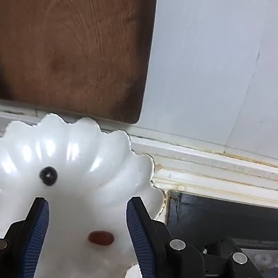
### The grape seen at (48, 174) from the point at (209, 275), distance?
about 11.0 in

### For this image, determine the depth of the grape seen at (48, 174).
about 11.8 in

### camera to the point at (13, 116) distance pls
about 14.4 in

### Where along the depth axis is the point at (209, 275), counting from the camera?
about 2.7 in

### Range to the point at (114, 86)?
about 10.9 in

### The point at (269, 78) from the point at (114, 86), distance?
about 8.8 in

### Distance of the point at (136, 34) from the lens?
about 9.1 in

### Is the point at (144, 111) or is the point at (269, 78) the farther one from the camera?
the point at (144, 111)

